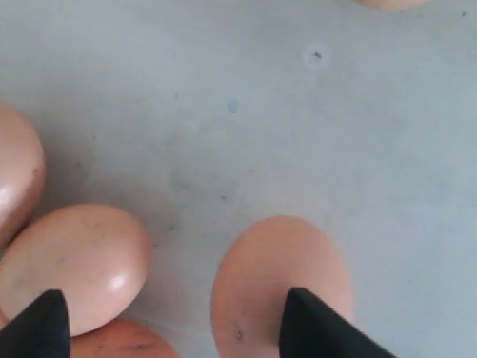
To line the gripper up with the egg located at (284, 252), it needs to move 1.2 inches to the right.
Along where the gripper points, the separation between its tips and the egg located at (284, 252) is 0.6 inches.
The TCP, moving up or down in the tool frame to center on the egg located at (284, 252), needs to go 0.5 inches up.
